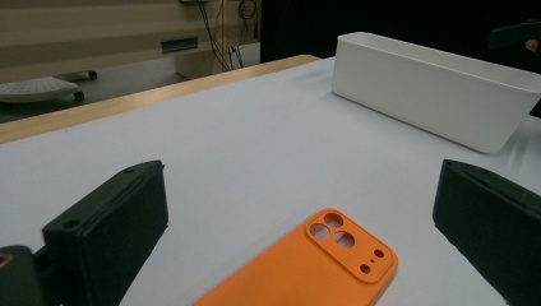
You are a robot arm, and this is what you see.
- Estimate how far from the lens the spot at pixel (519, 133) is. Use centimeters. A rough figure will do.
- About 43 cm from the camera.
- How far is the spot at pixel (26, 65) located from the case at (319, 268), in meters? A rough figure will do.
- It's about 1.41 m.
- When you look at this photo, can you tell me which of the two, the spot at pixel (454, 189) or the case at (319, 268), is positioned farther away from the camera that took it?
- My answer is the case at (319, 268).
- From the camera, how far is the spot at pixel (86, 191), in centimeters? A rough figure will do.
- It's about 26 cm away.
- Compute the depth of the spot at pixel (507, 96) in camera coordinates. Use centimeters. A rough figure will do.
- The spot at pixel (507, 96) sits about 32 cm away.
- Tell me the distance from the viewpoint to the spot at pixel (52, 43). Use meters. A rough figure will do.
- Around 1.12 m.
